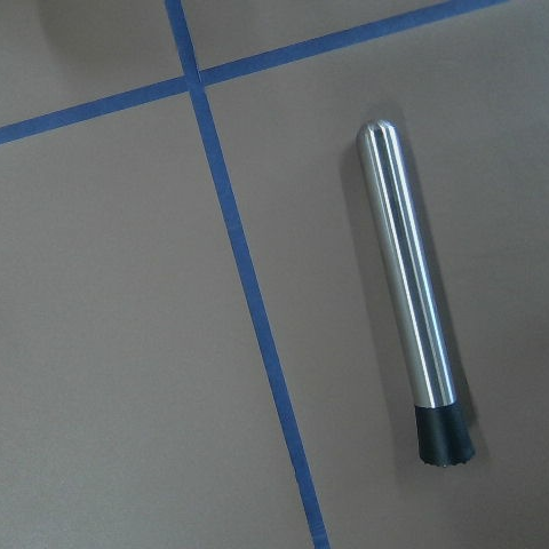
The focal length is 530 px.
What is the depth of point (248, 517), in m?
0.344
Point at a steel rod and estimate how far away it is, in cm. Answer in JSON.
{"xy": [413, 296], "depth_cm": 32.0}
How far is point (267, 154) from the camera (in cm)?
33.1
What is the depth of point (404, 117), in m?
0.329
